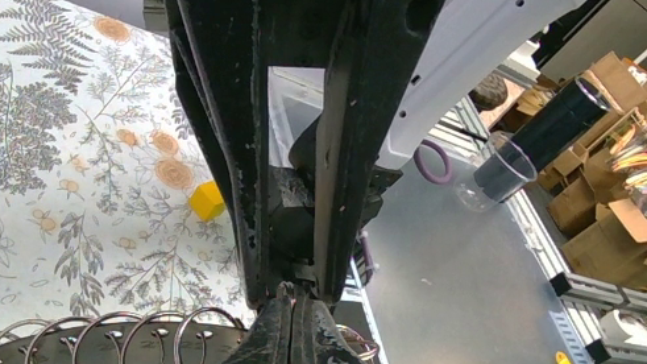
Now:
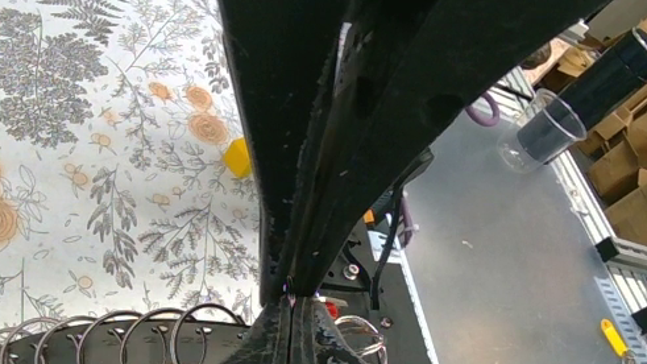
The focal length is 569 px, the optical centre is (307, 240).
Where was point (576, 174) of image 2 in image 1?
[531, 212]
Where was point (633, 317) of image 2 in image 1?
[586, 349]
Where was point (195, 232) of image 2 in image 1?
[161, 275]
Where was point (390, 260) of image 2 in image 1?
[351, 299]
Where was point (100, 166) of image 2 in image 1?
[68, 212]
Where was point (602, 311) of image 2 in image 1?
[557, 344]
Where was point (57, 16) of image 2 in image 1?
[27, 66]
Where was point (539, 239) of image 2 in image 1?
[495, 275]
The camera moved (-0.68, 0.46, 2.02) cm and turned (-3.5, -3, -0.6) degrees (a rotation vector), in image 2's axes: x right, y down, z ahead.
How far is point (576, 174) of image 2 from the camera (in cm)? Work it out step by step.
Match in image 1: (531, 212)
Lens distortion: small
Without the rotation = (531, 212) rotated by (3.5, 3, 0.6) degrees = (568, 179)
Disparity in x = 568 − 576 = -8 px, too small to triangulate
Depth ≈ 90.4 cm
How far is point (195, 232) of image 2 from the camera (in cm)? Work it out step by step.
Match in image 1: (161, 275)
Lens distortion: small
Without the rotation = (161, 275) rotated by (3.5, 3, 0.6) degrees = (192, 239)
Disparity in y = 239 − 232 = 7 px, too small to triangulate
Depth ≈ 44.9 cm
